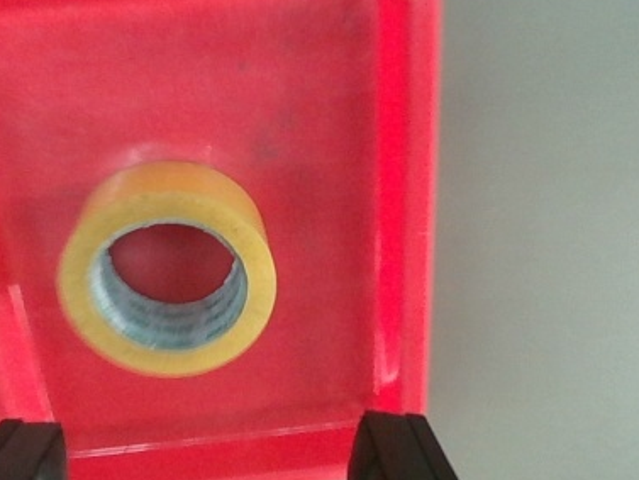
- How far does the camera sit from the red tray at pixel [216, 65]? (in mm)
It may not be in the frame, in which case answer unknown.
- 340 mm
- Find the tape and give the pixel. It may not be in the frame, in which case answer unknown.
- [199, 189]
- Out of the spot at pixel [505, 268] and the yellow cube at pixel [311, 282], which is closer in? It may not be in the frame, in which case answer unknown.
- unknown
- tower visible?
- Nope
